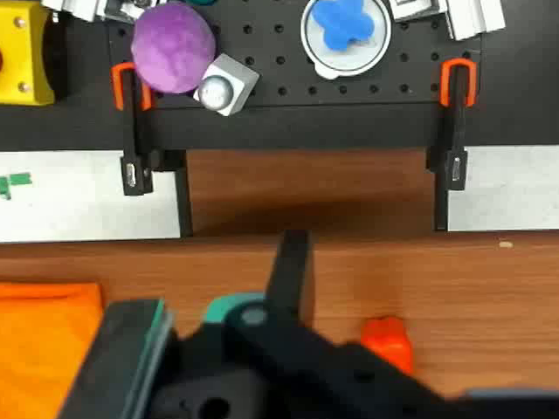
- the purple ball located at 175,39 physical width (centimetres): 6.0
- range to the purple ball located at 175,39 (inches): 18.4
